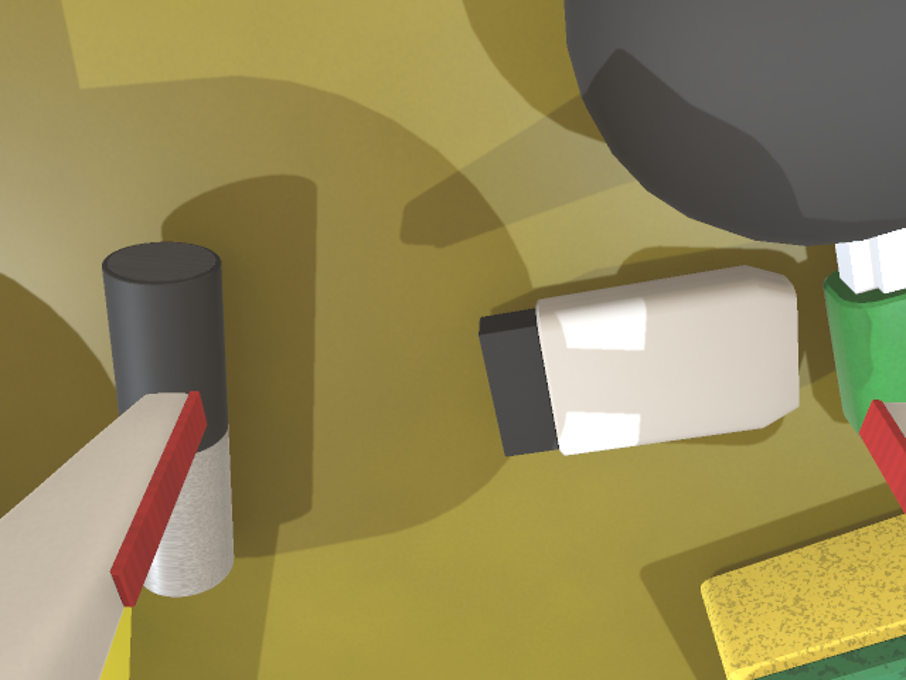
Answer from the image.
Lateral shift needed to align the end effector with the battery at (177, 357) in cm? Use a full sentence.
Answer:
To be in line with the battery at (177, 357), the fingertips should slide 5.6 cm left.
need to line the fingers up with the plug at (644, 361), which way, left or right? Use a full sentence.
Answer:
To bring the tool in line with the plug at (644, 361), nudge it right.
What distance along the pointing axis separates the jaws from the plug at (644, 361) in cm? Use a full sentence.
Answer:
The gripper's remaining advance to be level with the plug at (644, 361) is 1.6 cm.
How far is the plug at (868, 322) from the end effector fingertips in cm? Use a full sentence.
Answer:
The gap from the gripper tips to the plug at (868, 322) is around 5.4 cm.
What's the approach distance from the fingertips to the battery at (177, 357) in cm? Use a full sentence.
Answer:
The forward offset of the battery at (177, 357) from the gripper's fingertips along the gripper's pointing direction is 1.2 cm.
